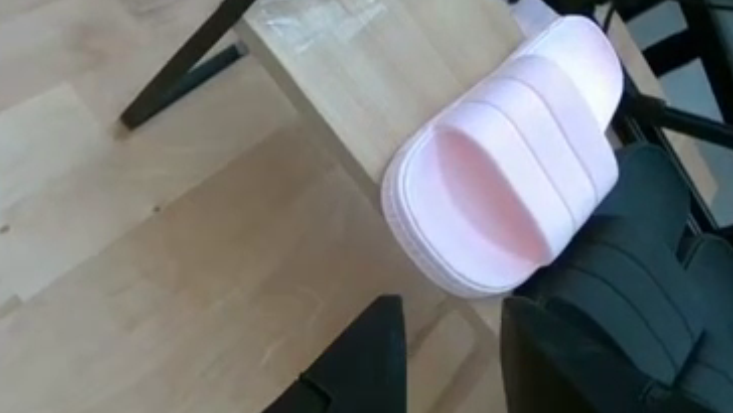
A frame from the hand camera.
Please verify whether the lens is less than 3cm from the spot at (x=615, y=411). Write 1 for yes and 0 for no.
0

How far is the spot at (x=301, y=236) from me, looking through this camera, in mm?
It's 472mm away.

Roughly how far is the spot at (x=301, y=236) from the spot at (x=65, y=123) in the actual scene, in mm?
It comes to 170mm.

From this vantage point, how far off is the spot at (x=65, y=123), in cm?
Approximately 39.2cm.

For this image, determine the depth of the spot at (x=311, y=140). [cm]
Maybe 50.3cm.

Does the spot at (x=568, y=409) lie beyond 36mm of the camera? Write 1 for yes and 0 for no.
1

